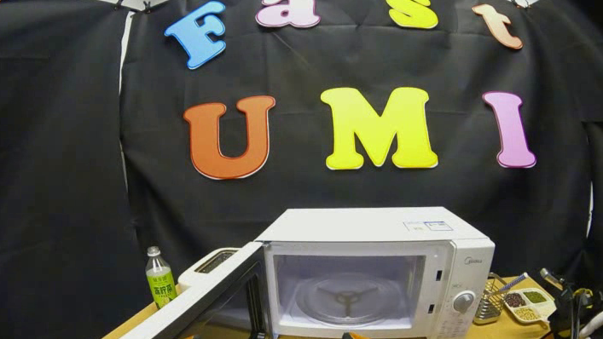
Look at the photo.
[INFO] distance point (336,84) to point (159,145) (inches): 23.6
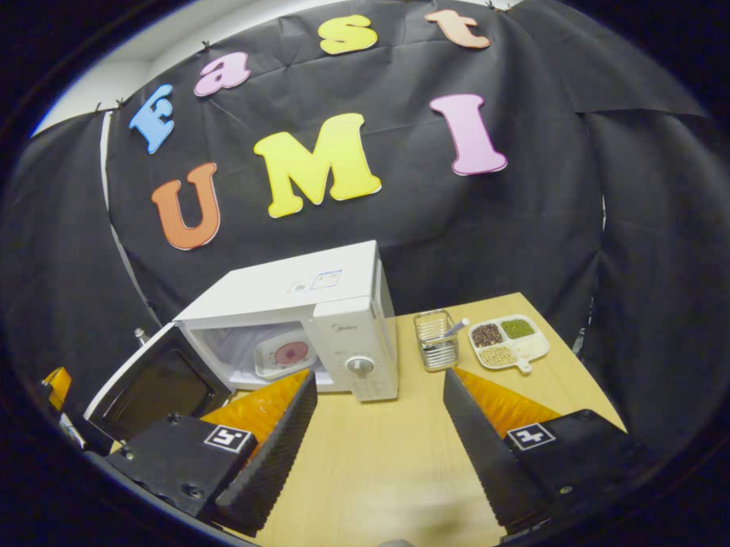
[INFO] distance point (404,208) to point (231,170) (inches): 21.7
